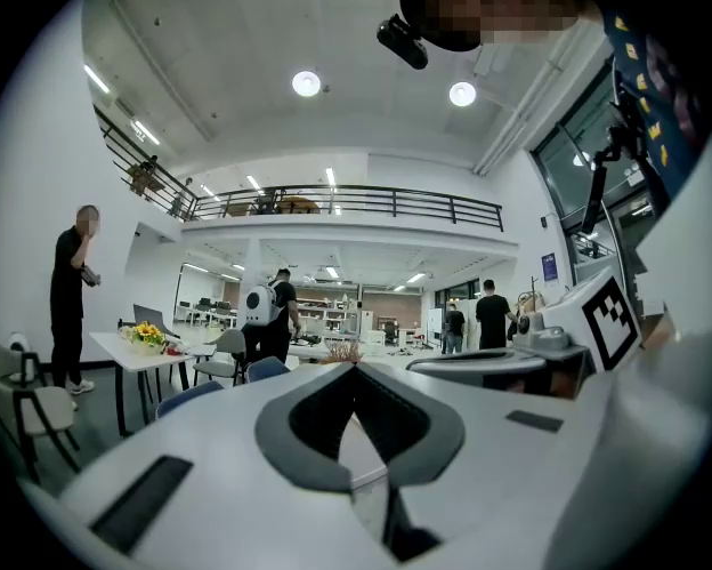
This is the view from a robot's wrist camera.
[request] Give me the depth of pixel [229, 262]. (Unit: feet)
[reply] 15.9
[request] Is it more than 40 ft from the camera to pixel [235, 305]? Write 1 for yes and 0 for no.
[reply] 0
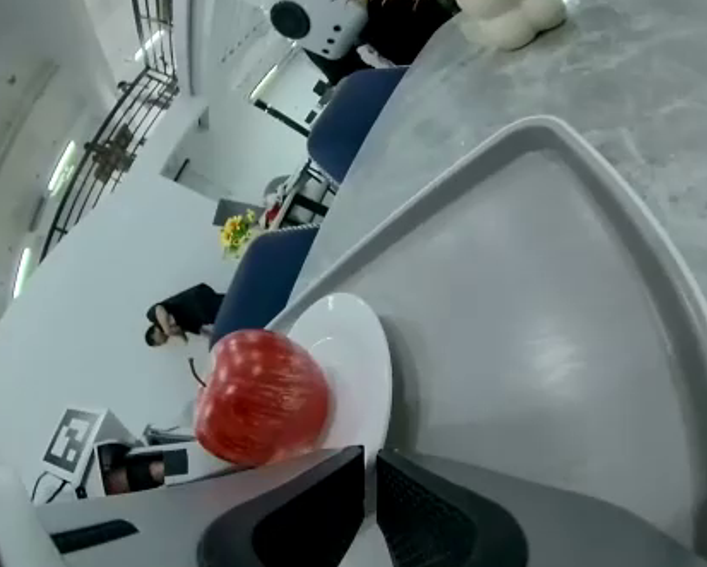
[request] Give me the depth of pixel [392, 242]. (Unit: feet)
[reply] 0.7
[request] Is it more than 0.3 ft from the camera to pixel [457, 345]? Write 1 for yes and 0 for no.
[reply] 1
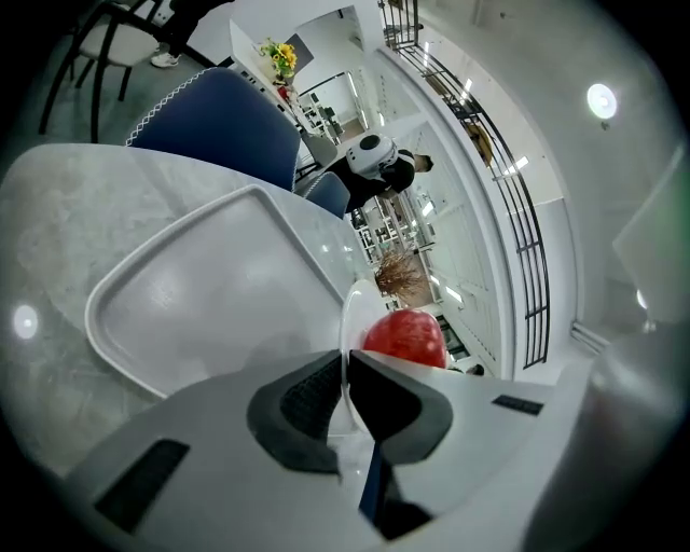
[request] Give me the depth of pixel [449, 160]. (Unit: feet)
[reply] 6.7
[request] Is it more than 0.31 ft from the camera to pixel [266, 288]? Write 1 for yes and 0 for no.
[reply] 1
